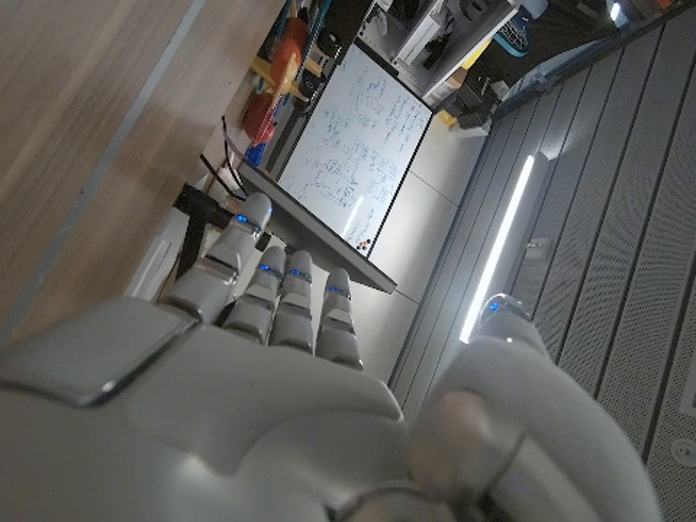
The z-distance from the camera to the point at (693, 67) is 153 cm.
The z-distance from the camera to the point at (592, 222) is 164 cm.
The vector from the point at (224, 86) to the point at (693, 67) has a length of 223 cm.
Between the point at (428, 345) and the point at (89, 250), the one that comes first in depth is the point at (89, 250).
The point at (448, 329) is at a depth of 221 cm.
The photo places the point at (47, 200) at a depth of 23 cm.
